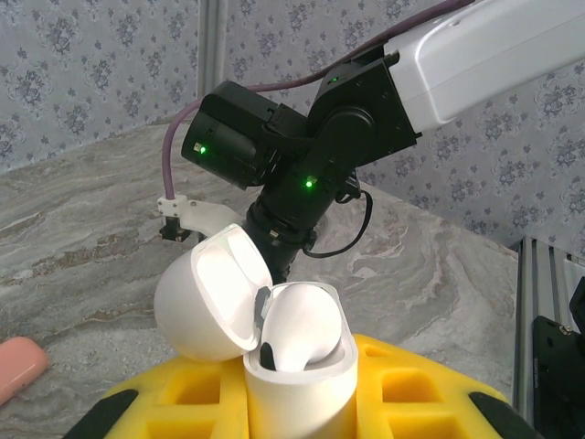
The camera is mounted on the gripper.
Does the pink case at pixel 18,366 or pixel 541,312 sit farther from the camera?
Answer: Of the two, the pink case at pixel 18,366 and pixel 541,312, the farther is pixel 541,312.
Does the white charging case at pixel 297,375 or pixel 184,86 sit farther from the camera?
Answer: Of the two, the white charging case at pixel 297,375 and pixel 184,86, the farther is pixel 184,86.
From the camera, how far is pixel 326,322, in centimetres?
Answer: The depth of pixel 326,322 is 7.0cm.
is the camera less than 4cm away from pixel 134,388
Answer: nope
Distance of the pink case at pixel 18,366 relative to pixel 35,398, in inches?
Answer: A string stretched from pixel 35,398 to the pink case at pixel 18,366 would measure 1.2in.
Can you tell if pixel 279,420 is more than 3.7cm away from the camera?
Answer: yep
